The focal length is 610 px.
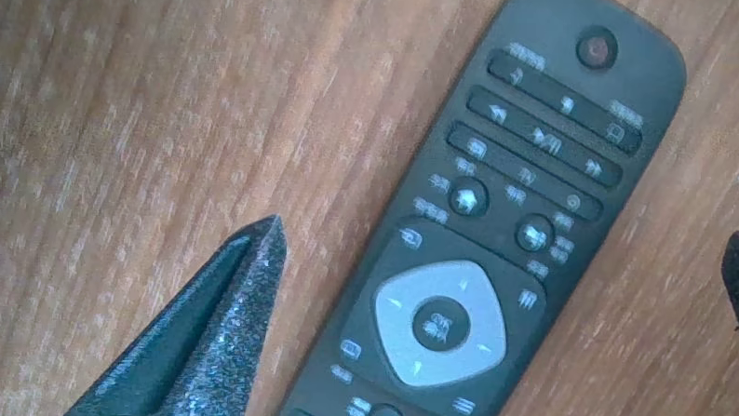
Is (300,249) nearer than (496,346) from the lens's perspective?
No

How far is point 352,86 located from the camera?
168 millimetres

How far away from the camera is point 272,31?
17.0 cm

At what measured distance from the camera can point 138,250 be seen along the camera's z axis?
182 mm

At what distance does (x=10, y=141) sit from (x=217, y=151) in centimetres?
5.4

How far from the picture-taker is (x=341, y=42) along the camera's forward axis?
0.549 ft

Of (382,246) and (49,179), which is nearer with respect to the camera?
(382,246)

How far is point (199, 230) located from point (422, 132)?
0.223ft

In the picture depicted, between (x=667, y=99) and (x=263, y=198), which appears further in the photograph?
(x=263, y=198)

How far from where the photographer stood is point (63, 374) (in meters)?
0.187

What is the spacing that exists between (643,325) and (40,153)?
17.3cm

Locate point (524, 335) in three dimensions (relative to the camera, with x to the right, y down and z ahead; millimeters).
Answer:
(40, 33, 152)

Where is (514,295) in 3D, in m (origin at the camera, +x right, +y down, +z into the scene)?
(0.037, 0.022, 0.151)

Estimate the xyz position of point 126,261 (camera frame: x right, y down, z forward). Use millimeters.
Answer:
(-68, 16, 182)

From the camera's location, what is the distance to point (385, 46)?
0.539ft

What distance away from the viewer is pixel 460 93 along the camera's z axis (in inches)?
5.79

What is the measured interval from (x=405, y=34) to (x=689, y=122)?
7.8cm

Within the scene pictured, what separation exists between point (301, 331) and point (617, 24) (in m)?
0.116

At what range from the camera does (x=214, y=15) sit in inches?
6.71

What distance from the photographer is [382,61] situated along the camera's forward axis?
16.5cm

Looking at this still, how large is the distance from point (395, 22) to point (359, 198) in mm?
47
